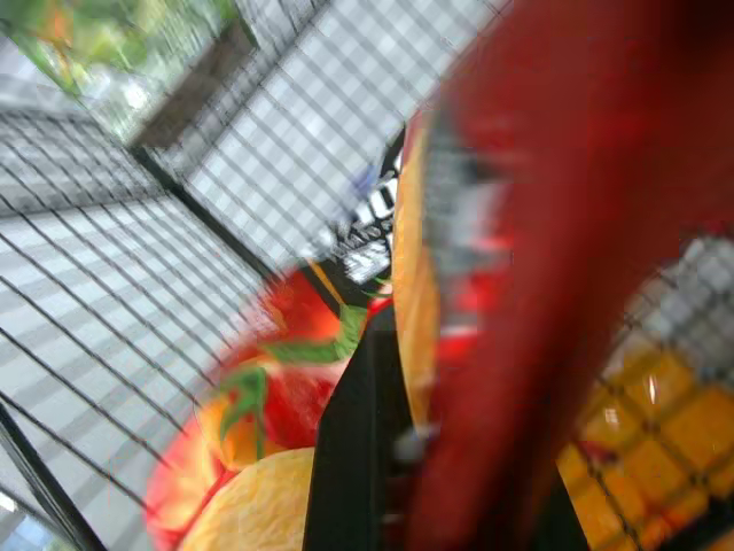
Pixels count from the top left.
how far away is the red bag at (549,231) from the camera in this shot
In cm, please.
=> The depth is 7.8 centimetres.
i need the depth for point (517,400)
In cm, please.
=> I'd say 7.1 centimetres.
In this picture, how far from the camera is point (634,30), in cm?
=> It's 7.7 centimetres away.
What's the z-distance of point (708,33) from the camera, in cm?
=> The camera is 7.5 centimetres from point (708,33).
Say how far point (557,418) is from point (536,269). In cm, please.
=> Estimated: 2.4 centimetres.
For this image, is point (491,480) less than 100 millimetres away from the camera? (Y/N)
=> Y
